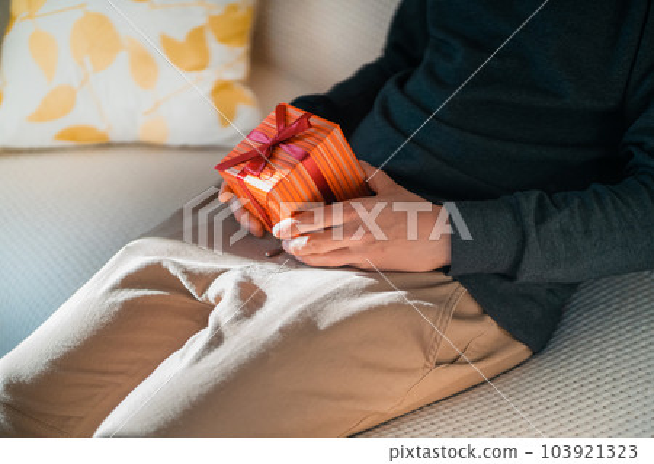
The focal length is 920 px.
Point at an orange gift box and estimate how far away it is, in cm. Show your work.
Position in the image: (292, 166)
Edges: (221, 173), (356, 159)
Size in pixels = sqrt((356 - 221)^2 + (173 - 159)^2) = 136 px
True size: about 14.0 cm
Distance = focal length * true size / size in pixels = 920 * 14.0 / 136 = 94.7 cm
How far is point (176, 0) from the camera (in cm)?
118.9
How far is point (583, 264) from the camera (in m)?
0.89
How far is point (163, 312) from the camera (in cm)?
89.8
